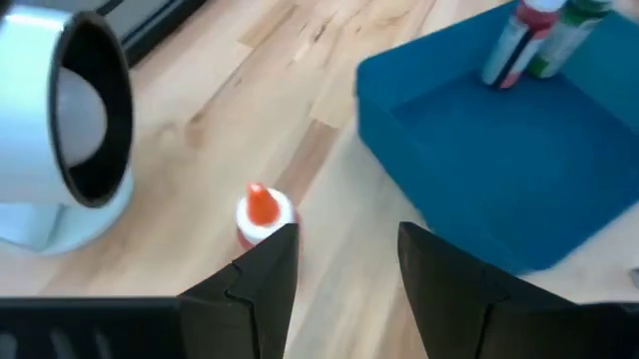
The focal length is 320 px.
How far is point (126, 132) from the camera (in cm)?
23.0
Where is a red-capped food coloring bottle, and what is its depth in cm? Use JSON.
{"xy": [533, 19], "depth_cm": 26.4}
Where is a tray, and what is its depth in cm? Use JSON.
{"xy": [511, 163], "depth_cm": 28.8}
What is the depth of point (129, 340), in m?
0.04
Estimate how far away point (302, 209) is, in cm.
26.1
